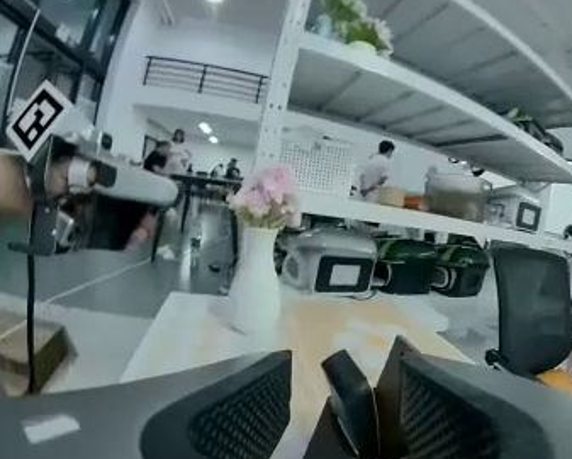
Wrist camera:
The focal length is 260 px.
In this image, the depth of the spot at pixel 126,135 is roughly 221 inches.
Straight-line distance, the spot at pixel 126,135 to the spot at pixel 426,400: 280 inches.
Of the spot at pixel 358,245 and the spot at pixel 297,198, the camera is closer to the spot at pixel 297,198.
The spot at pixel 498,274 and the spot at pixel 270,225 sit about 29 inches from each other.
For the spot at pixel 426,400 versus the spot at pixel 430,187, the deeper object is the spot at pixel 430,187.
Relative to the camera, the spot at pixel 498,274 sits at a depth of 25 inches.
